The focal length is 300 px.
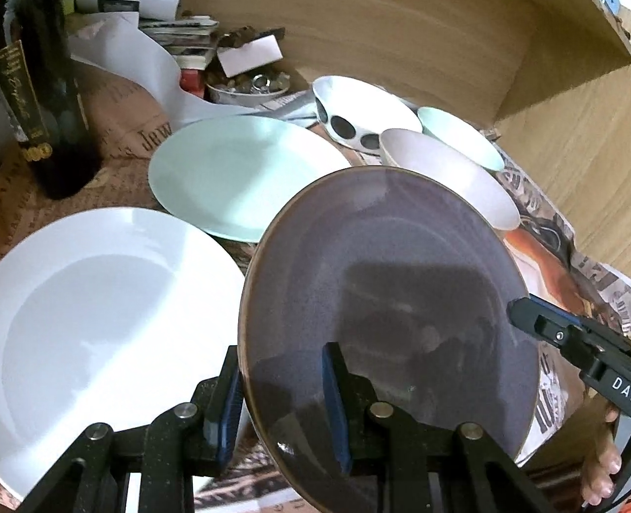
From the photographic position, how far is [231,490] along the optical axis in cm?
11.3

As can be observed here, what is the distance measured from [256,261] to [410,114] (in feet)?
1.148

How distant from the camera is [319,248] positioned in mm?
145

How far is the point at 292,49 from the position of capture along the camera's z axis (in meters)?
0.359

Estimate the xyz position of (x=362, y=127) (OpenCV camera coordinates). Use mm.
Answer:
(52, -139, 303)

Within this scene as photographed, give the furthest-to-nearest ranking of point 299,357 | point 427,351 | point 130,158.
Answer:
point 130,158 → point 427,351 → point 299,357

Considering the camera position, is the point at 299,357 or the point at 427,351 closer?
the point at 299,357

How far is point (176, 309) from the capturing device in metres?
0.163

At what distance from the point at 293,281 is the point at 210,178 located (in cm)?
16.5

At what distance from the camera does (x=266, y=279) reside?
121 millimetres

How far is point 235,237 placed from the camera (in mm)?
197

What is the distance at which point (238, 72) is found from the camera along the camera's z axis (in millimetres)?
304

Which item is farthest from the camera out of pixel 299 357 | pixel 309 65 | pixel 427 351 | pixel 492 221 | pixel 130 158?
pixel 309 65

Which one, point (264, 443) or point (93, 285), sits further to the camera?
point (93, 285)

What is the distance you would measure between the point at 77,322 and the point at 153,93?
218 mm

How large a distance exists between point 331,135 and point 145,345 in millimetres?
295

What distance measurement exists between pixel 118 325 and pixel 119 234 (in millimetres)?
65

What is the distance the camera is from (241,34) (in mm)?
280

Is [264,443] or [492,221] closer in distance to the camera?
[264,443]

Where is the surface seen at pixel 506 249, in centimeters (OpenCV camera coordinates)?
(13.7, -0.7, 18.6)

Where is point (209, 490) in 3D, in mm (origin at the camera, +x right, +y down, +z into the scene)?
(-50, 115, 110)

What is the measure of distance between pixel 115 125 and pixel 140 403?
0.242m

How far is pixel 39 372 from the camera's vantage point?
111mm
